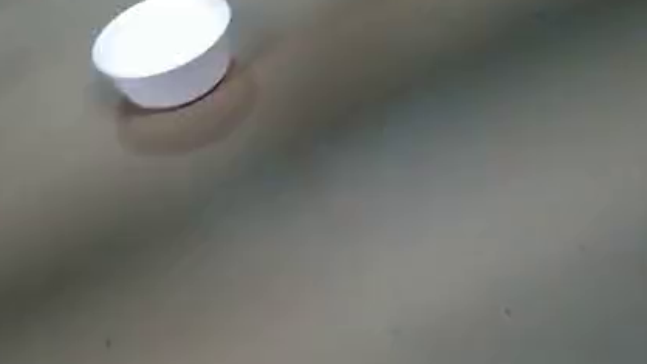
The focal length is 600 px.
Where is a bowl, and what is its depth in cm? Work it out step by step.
Location: (164, 53)
Opposite edges: (91, 51), (228, 47)
Apparent span = √((228 - 91)² + (51 - 47)²) = 137 px
True span ≈ 11.7 cm
Distance from the camera = focal length × true span / apparent span = 600 × 11.7 / 137 = 51.2 cm
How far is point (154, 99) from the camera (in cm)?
49.0
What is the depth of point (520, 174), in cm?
37.4
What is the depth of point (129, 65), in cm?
50.0
